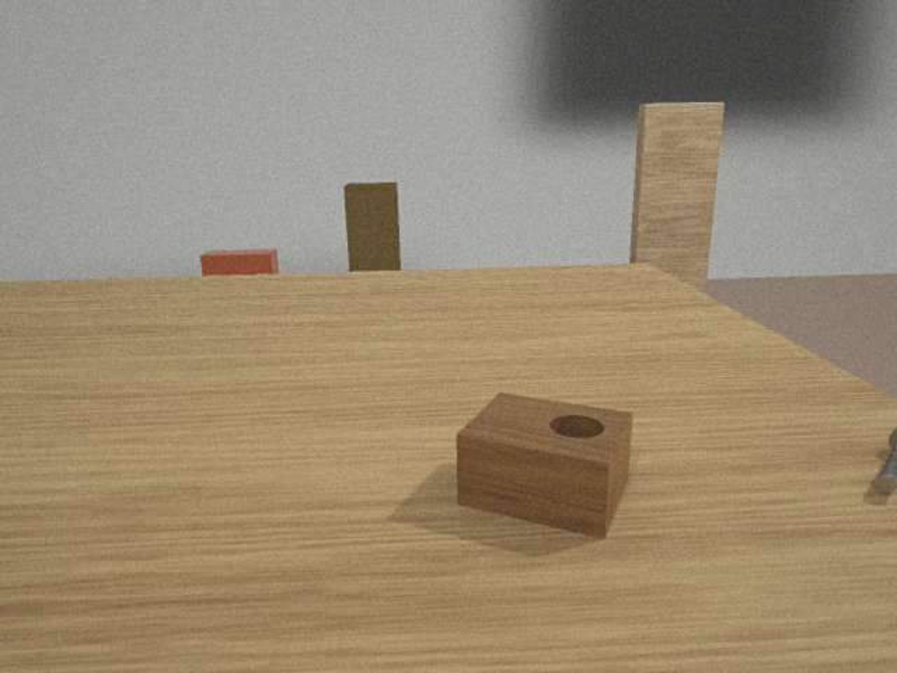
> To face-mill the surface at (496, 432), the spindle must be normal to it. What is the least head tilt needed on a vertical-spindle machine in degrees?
0
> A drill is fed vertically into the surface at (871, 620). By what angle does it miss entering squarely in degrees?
0
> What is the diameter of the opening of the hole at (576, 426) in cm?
2.3
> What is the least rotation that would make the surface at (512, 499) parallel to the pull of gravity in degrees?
0
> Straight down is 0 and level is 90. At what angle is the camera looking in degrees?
73
